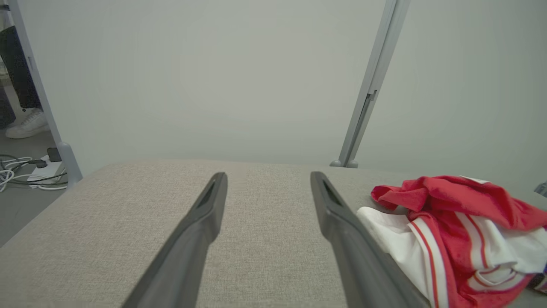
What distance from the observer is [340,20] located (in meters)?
0.565

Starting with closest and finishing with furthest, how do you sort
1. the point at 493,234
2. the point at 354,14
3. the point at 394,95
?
the point at 493,234, the point at 354,14, the point at 394,95

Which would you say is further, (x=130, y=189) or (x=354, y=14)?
(x=354, y=14)

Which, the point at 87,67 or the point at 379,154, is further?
the point at 379,154

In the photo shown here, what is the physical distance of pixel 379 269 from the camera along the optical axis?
58 millimetres

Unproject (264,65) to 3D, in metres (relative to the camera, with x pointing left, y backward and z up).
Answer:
(0.028, -0.610, 0.289)

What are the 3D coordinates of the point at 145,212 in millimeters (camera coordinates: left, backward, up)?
(177, -287, -67)

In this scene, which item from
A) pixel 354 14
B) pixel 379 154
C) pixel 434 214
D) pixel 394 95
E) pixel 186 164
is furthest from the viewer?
pixel 379 154

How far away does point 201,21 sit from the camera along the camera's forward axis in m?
0.545

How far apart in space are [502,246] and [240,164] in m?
0.393

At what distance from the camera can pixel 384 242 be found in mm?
252

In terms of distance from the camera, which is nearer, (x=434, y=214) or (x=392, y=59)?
(x=434, y=214)

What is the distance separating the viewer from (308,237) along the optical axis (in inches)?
10.79

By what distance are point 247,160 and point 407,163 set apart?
0.627 metres

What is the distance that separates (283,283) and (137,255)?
16.4 cm

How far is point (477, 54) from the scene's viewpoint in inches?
24.60

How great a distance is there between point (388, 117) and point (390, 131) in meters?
0.056

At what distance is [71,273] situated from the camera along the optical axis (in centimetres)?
20.4

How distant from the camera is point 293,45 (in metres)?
0.589

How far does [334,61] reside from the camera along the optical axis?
617 millimetres

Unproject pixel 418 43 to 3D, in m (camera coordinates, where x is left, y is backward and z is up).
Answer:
(-0.433, -0.608, 0.360)

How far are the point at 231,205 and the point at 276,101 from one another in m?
0.444

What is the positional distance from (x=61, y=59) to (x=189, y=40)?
1.202ft
